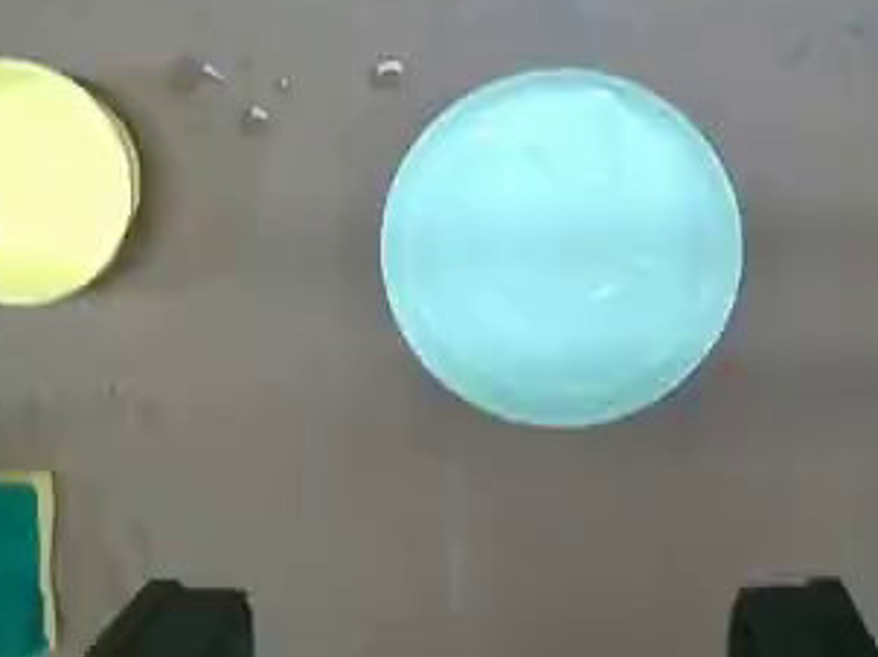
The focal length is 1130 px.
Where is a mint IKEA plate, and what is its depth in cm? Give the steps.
Position in the image: (565, 216)
Opposite edges: (382, 248), (742, 248)
Size in the image = 742 − 382 = 360 px
True size ≈ 18.5 cm
Depth = focal length × true size ÷ size in the image = 1130 × 18.5 ÷ 360 = 58.1 cm
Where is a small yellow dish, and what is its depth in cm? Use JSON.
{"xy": [15, 172], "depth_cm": 57.9}
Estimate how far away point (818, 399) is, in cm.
60.6
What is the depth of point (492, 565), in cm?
62.3
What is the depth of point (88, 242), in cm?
58.5
